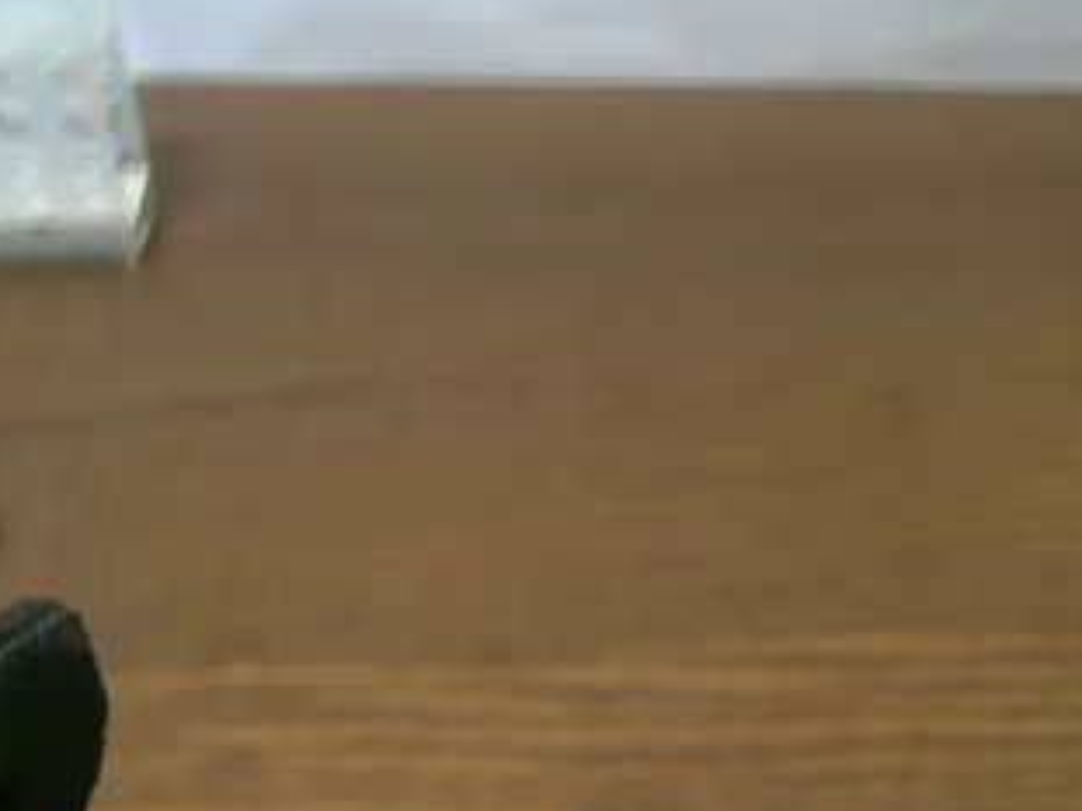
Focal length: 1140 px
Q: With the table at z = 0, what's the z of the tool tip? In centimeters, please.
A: approximately 16.4 centimetres
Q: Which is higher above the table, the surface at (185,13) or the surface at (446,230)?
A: the surface at (185,13)
